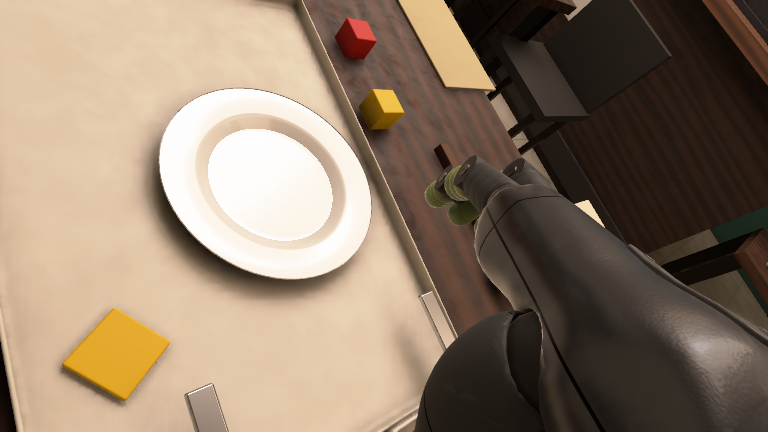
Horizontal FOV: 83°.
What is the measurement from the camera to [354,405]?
0.409 metres

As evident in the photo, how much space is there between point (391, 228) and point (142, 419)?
1.054ft

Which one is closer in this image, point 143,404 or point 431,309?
point 143,404

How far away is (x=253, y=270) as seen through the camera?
0.394 m

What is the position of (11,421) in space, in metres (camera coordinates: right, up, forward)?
(-0.240, -0.132, 0.279)

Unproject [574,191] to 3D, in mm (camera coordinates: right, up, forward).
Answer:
(1046, 134, 2379)

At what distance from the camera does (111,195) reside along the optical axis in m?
0.373

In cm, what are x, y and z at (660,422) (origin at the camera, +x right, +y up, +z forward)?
(4.1, -3.0, 6.4)

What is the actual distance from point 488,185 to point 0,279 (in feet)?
1.138

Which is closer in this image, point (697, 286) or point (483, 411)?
point (483, 411)

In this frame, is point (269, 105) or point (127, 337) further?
point (269, 105)

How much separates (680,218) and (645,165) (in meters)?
0.296

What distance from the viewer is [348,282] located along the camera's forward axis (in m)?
0.469

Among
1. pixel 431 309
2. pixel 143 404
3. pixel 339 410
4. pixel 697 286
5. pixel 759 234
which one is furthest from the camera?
pixel 697 286

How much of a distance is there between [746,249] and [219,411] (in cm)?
206.9

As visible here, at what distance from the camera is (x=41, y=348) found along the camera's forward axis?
0.988 ft

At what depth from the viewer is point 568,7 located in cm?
166.3

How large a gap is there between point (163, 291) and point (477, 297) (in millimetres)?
379

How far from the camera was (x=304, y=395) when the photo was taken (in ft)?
1.271

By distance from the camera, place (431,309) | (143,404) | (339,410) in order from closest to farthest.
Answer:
(143,404)
(339,410)
(431,309)

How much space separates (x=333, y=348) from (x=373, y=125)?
313 millimetres

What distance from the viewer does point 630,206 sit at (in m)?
2.203

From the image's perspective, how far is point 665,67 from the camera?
2.001 meters
